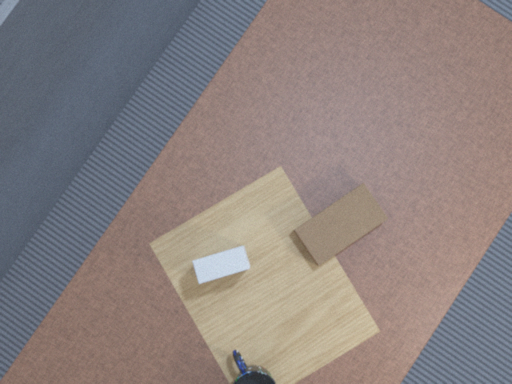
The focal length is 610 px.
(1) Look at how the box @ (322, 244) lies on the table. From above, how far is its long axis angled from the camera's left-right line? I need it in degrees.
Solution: 34
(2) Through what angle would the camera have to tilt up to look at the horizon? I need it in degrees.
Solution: 85
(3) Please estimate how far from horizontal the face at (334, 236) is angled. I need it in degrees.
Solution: 0
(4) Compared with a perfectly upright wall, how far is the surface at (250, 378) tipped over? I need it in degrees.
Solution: 90
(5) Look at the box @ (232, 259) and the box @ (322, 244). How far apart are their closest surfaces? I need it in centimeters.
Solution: 9.0
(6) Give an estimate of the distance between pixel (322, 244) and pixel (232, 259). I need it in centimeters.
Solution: 17.7
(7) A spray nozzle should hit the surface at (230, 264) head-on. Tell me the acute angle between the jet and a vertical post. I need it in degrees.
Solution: 0
